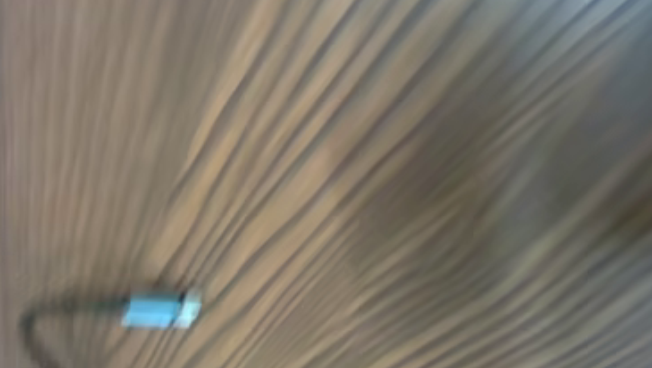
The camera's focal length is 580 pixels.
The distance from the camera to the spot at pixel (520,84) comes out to 5 inches.
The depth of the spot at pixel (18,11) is 8 inches.
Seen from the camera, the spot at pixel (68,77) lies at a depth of 8 inches.
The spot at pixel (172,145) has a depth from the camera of 7 inches.
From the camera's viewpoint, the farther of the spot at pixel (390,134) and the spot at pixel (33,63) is the spot at pixel (33,63).
